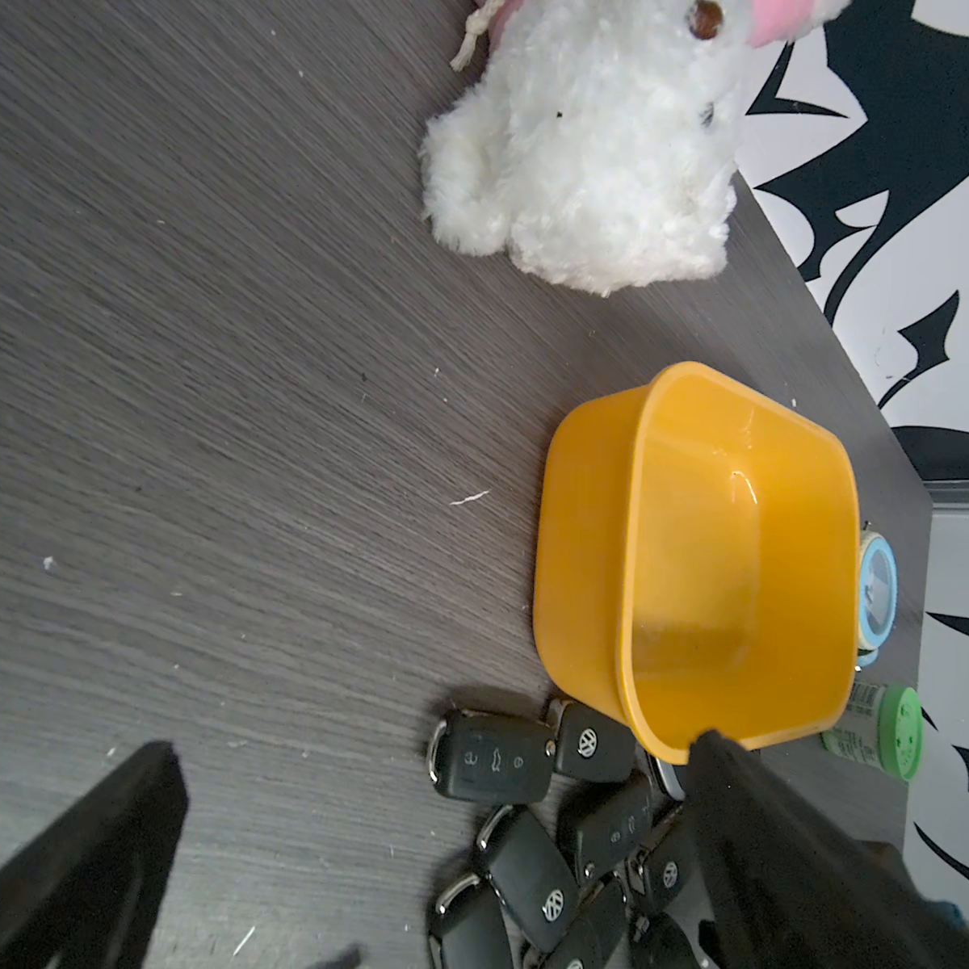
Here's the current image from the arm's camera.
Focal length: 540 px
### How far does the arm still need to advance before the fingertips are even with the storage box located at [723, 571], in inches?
Around 9.2 in

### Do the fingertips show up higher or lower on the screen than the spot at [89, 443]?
Lower

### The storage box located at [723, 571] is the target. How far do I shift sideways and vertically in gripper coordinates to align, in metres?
Right 0.199 m and down 0.134 m

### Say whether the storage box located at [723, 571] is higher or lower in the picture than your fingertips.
Higher

